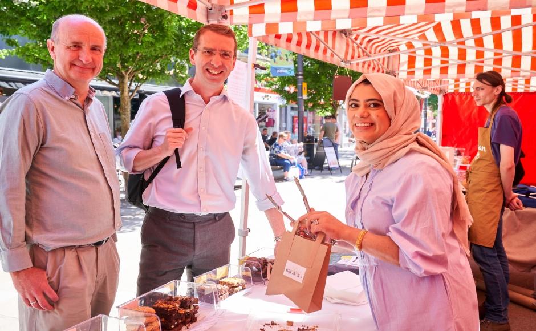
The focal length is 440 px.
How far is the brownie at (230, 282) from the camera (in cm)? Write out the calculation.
Endpoints: (218, 282), (245, 281)
Actual size: about 13.1 cm
Size in the image = sqrt((245 - 218)^2 + (282 - 281)^2) = 27 px
Distance = focal length * actual size / size in the image = 440 * 13.1 / 27 = 213.5 cm
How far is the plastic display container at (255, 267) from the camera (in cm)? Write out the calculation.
Endpoints: (261, 247), (261, 284)
Actual size: about 18.7 cm
Size in the image = 284 - 247 = 37 px
Distance = focal length * actual size / size in the image = 440 * 18.7 / 37 = 222.4 cm
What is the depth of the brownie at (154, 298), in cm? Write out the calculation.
Endpoints: (141, 305), (165, 293)
Actual size: about 10.4 cm
Size in the image = sqrt((165 - 141)^2 + (305 - 293)^2) = 27 px
Distance = focal length * actual size / size in the image = 440 * 10.4 / 27 = 169.5 cm
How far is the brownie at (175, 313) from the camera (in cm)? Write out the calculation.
Endpoints: (151, 307), (198, 306)
Actual size: about 18.2 cm
Size in the image = sqrt((198 - 151)^2 + (307 - 306)^2) = 47 px
Distance = focal length * actual size / size in the image = 440 * 18.2 / 47 = 170.4 cm
